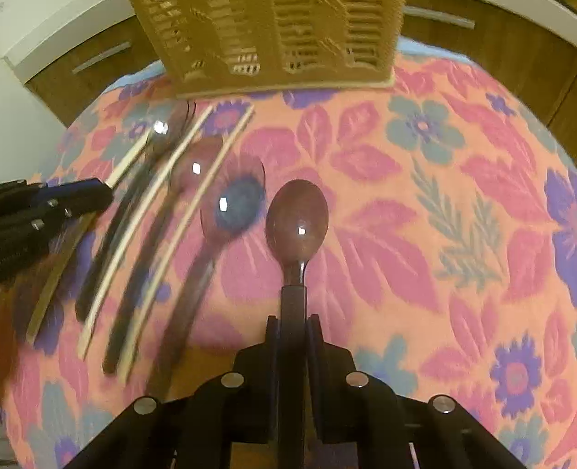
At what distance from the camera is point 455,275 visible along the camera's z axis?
0.13 metres

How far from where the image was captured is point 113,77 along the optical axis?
36.9 centimetres

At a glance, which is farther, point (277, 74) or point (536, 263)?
point (277, 74)

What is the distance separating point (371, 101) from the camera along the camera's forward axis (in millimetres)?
186

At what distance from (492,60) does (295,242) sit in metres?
0.42

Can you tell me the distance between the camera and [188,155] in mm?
183

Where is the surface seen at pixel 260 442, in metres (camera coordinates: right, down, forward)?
(-0.008, 0.056, 0.061)

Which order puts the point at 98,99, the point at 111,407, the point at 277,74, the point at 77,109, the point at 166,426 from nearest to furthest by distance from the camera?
1. the point at 166,426
2. the point at 111,407
3. the point at 277,74
4. the point at 98,99
5. the point at 77,109

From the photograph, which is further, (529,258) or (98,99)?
(98,99)

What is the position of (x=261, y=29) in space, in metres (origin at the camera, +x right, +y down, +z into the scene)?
(-0.019, -0.138, 0.152)

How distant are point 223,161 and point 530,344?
0.715 ft

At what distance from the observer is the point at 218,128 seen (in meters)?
0.19

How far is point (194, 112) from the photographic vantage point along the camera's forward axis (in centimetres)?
20.4

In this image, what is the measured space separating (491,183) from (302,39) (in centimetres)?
15.7

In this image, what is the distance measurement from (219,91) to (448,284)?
213mm

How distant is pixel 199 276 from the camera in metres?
0.14

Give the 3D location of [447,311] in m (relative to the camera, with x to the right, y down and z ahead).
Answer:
(0.080, 0.037, 0.121)

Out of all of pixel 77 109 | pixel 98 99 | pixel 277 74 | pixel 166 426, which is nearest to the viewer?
pixel 166 426

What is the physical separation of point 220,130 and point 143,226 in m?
0.09

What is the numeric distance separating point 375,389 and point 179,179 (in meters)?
0.17

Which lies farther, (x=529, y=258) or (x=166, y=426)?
(x=529, y=258)

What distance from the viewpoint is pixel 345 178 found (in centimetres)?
15.9

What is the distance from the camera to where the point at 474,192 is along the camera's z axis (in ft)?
0.48
